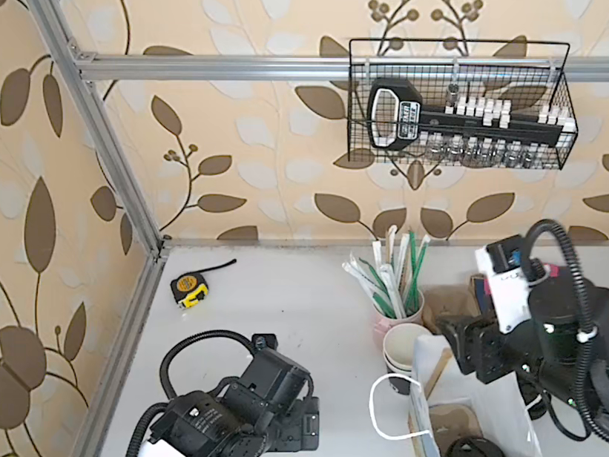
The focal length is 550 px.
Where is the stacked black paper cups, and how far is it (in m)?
(397, 354), 0.898 m
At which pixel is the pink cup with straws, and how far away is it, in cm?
(388, 280), 88.4 cm
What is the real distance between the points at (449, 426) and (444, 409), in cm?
3.5
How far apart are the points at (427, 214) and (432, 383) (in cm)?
48.2
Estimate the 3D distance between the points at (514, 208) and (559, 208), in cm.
9.8
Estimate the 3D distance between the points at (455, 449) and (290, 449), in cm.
24.5
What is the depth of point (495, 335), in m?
0.55
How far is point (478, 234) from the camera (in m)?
1.25
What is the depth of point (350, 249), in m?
1.22
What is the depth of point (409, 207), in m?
1.19
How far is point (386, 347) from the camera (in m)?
0.91
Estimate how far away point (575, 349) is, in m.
0.45
